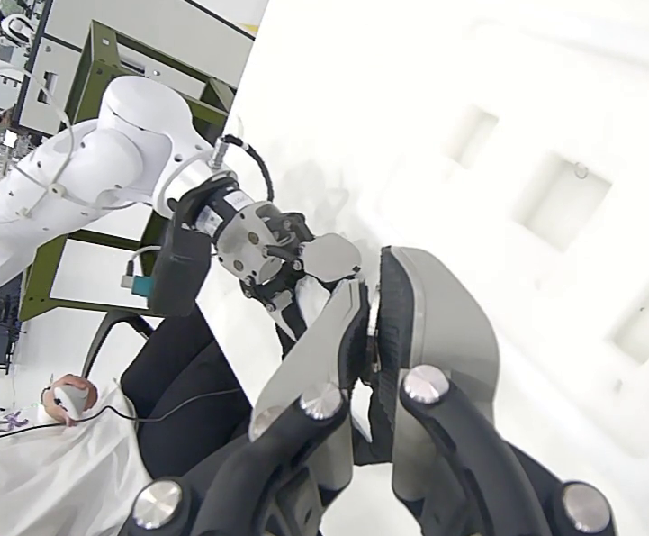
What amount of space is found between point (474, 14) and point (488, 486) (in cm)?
34.0

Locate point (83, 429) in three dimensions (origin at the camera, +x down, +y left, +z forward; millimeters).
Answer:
(343, 510, 958)

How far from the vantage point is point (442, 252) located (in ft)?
1.03

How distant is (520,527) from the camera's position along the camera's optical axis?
58mm

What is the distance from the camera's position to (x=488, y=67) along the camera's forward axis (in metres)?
0.30

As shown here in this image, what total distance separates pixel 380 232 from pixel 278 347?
9.75 inches

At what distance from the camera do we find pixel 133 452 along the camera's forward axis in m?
0.89

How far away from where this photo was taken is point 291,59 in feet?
2.04

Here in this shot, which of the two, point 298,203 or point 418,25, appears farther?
point 298,203

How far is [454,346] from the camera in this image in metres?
0.10

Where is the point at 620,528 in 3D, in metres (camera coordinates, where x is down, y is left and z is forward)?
(0.154, -0.171, 0.216)

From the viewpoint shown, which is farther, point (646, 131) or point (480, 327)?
point (646, 131)

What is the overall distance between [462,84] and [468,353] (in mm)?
282

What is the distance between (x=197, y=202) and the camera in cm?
39.4

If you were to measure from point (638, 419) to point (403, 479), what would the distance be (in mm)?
174

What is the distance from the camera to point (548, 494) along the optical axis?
0.07 metres

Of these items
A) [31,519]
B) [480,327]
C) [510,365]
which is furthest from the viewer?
[31,519]

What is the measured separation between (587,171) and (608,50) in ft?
0.23

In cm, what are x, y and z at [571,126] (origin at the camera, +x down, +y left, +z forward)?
(-8.7, -14.9, 24.5)

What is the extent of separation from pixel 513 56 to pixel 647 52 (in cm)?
9.5

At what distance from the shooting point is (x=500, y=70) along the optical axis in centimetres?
29.2

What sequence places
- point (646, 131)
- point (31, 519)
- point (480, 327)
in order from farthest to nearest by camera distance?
point (31, 519) > point (646, 131) > point (480, 327)

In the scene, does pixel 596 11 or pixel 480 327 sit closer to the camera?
pixel 480 327
